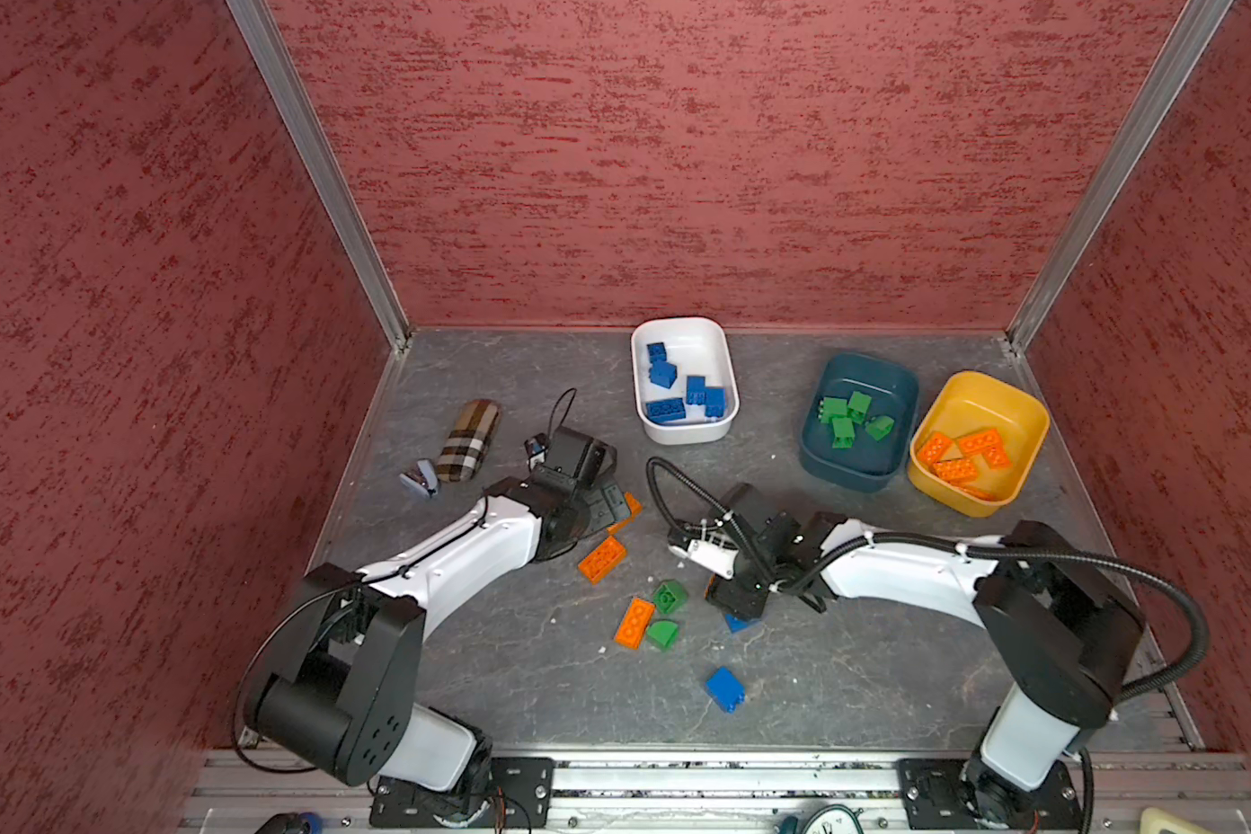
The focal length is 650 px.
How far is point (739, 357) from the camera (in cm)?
120.2
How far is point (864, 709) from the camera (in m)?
0.826
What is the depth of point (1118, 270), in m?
1.002
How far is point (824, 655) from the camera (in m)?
0.867
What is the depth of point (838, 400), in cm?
110.5
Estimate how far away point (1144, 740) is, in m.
0.801
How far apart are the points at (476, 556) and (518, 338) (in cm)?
73.5
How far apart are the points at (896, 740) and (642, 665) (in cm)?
32.9
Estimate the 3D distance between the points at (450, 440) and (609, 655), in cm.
43.4
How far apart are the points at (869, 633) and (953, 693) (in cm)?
12.1
